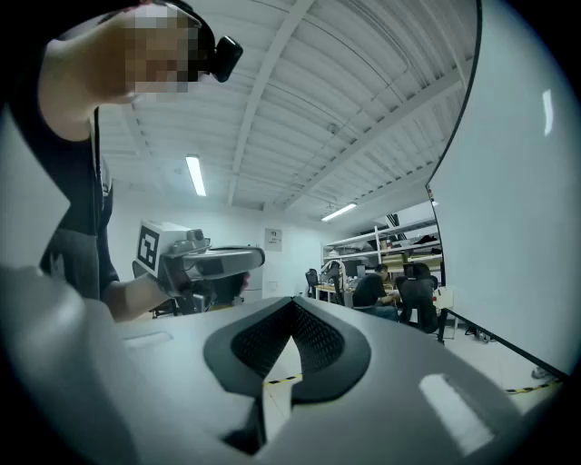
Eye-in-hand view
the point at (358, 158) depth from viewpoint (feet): 6.6
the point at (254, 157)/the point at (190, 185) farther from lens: point at (190, 185)
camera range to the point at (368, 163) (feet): 6.8
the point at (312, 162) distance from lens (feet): 7.2
